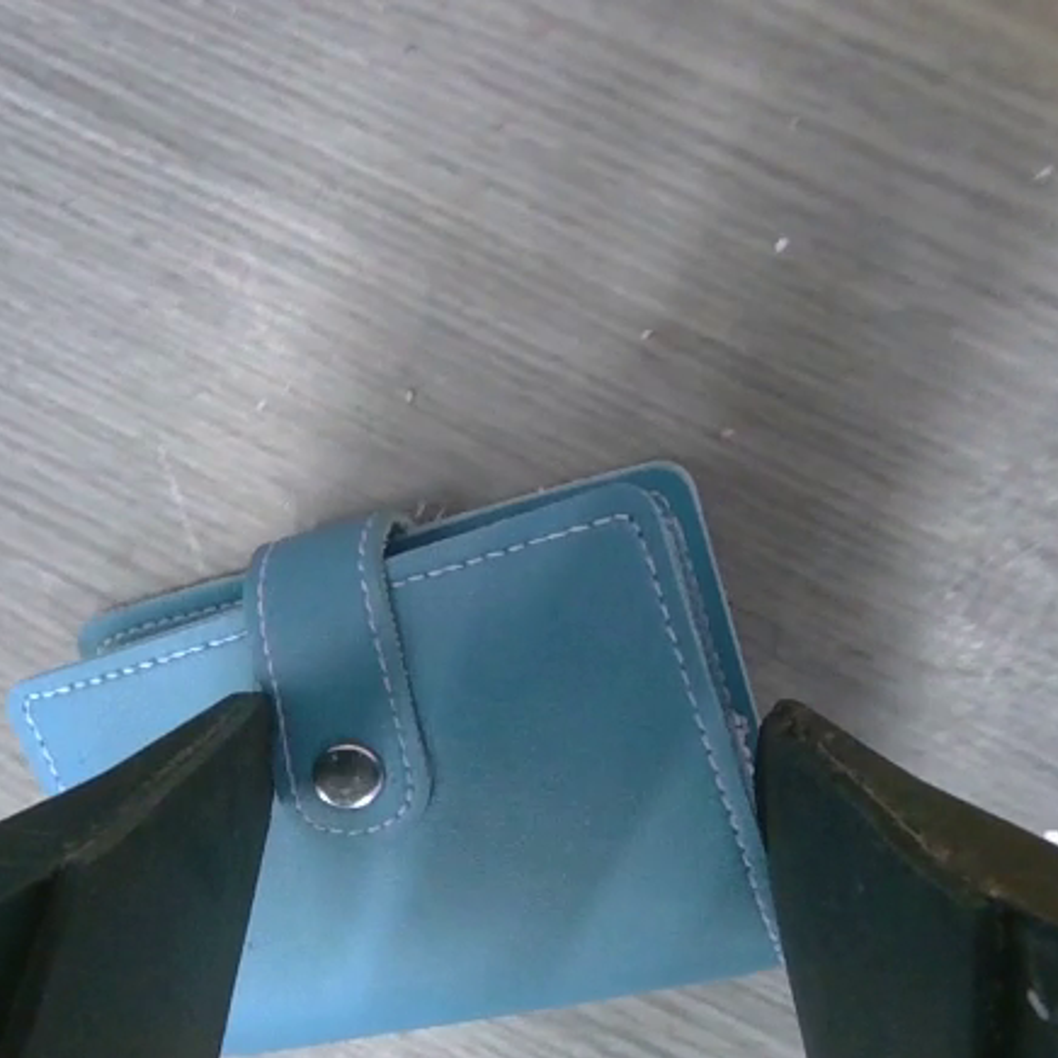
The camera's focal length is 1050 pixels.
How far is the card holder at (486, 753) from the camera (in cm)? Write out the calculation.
Actual span: about 7.5 cm
Edge pixels: (346, 521), (438, 1025)
Span in pixels = sqrt((438 - 346)^2 + (1025 - 521)^2) = 512 px
Distance = focal length * actual span / span in pixels = 1050 * 7.5 / 512 = 15.4 cm
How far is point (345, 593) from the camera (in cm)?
14.0
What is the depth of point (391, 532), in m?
0.15
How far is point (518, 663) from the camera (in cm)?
13.9
